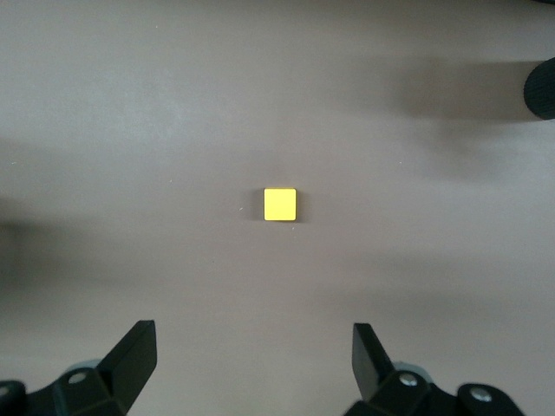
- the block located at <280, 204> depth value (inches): 21.2
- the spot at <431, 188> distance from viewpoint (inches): 22.6
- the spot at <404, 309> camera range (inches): 23.6
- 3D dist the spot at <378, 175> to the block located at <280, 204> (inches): 7.0
